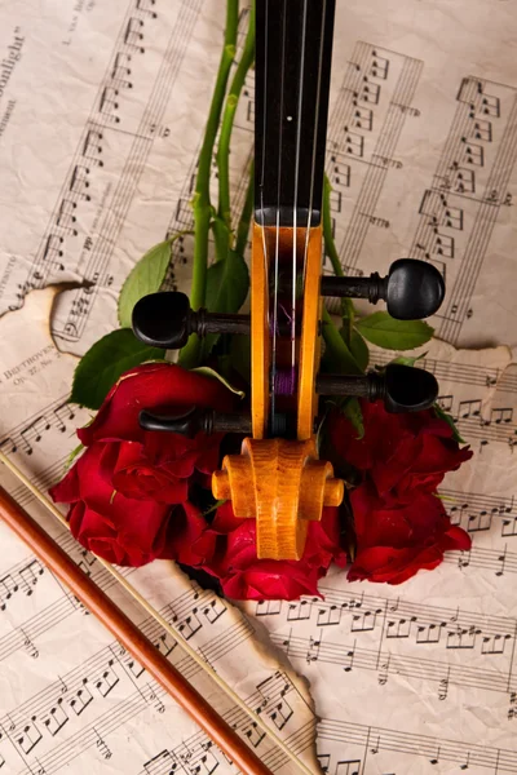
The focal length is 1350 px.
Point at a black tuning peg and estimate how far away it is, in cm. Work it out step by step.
Pixel: (396, 288)
Endpoints: (322, 286), (443, 291)
Size in pixels = √((443 - 322)² + (291 - 286)²) = 121 px
True size ≈ 4.2 cm
Depth = focal length × true size / size in pixels = 1350 × 4.2 / 121 = 46.9 cm
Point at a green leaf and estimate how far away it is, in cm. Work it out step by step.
Pixel: (225, 291)
Endpoints: (203, 359), (237, 253)
Size in pixels = √((237 - 203)² + (359 - 253)²) = 111 px
True size ≈ 4.6 cm
Depth = focal length × true size / size in pixels = 1350 × 4.6 / 111 = 55.9 cm
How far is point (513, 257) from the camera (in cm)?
60.8
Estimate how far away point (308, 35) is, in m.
0.47
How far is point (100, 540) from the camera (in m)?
0.50
